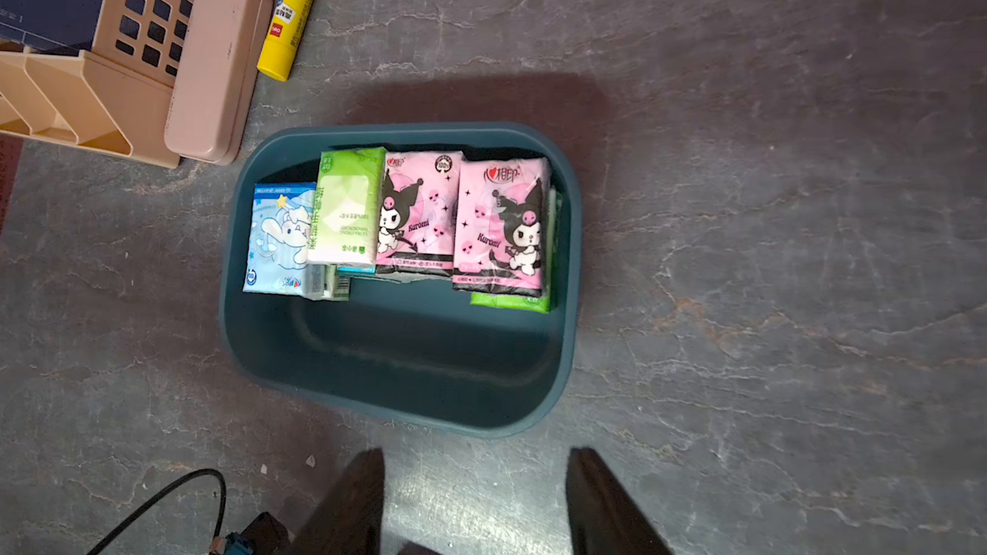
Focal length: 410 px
By how much should the gripper move forward to bring its tips level with the pocket tissues located at [430, 213]? Tell me briefly. -> 16.8 centimetres in the pointing direction.
Must the jaws be moved left so they line up with the pocket tissues located at [430, 213]? (Y/N) -> Y
